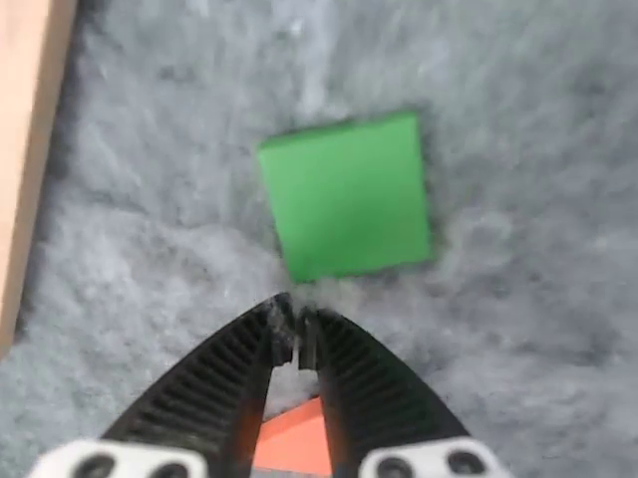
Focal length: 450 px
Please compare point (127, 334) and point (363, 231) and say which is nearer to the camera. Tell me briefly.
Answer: Point (363, 231), I think.
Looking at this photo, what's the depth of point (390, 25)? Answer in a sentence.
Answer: The depth is 92 mm.
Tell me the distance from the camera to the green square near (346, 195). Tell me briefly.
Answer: Maybe 104 mm.
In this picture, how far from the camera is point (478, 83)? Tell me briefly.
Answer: 97 mm, roughly.
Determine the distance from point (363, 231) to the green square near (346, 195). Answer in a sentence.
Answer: My estimate is 10 mm.
